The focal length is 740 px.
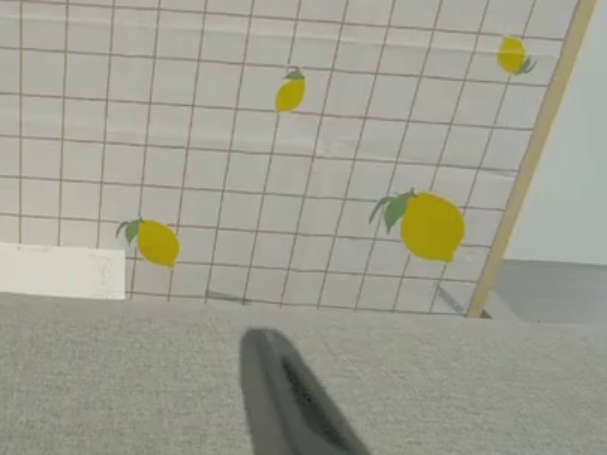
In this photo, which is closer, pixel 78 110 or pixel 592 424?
pixel 592 424

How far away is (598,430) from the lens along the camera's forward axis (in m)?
0.37

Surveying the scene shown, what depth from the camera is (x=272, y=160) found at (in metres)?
0.91

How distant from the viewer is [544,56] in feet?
3.08

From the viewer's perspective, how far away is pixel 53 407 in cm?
30.0

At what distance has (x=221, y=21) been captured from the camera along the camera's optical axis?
2.724 ft

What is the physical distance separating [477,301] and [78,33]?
2.043 feet

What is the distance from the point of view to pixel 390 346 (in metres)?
0.41

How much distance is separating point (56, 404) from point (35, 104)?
1.947ft

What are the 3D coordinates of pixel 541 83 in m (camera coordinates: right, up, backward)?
(0.253, 0.159, -0.952)

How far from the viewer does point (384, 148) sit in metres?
0.94

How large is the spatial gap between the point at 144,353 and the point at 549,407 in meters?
0.19

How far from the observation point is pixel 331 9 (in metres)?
0.86

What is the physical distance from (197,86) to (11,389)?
1.957 ft

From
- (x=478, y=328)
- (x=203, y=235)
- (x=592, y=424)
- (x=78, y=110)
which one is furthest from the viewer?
(x=203, y=235)

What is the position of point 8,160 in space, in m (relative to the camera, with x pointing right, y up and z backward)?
(-0.346, 0.087, -0.833)

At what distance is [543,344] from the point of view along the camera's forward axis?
1.469ft

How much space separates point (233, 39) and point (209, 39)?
0.03 meters

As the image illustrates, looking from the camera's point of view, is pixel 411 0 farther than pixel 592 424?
Yes

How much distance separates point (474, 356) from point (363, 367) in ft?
0.21

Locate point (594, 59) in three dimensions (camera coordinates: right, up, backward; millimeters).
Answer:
(375, 224, -1168)

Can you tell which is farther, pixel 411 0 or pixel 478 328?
pixel 411 0

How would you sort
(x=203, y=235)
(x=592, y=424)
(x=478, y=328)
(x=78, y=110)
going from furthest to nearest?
(x=203, y=235), (x=78, y=110), (x=478, y=328), (x=592, y=424)
